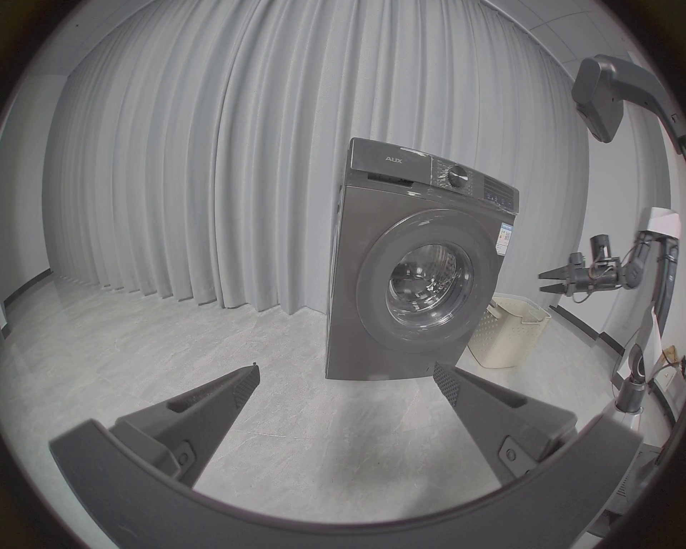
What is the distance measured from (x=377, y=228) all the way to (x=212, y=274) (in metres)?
1.059

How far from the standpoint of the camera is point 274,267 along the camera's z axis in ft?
3.474

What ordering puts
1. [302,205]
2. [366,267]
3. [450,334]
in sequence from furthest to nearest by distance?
1. [302,205]
2. [450,334]
3. [366,267]

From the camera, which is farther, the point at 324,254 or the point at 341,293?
the point at 324,254

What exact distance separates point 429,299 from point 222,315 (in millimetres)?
1116

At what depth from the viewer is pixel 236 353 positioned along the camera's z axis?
755mm

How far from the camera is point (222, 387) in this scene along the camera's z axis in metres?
0.066

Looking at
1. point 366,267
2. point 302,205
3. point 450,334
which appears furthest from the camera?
point 302,205

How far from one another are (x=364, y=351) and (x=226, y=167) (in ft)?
3.483

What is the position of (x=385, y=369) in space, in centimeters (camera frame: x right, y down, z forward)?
(17.4, 37.9, 68.3)

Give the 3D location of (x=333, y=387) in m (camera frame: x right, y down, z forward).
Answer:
(-0.034, 0.456, 0.678)

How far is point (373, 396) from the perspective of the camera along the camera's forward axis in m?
0.650

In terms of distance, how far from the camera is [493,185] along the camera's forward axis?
0.434m

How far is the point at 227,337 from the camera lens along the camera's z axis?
2.748ft

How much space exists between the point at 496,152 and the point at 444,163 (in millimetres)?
918

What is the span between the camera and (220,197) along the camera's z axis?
801 millimetres

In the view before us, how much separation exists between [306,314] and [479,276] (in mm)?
942

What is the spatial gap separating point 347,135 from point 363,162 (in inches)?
22.38

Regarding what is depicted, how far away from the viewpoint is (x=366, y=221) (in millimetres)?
466

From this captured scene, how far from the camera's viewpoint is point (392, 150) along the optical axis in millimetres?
400

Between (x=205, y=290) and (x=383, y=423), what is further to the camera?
(x=205, y=290)

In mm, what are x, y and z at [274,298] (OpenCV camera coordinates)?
(-426, 156, 1124)

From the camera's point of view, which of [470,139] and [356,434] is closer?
[356,434]
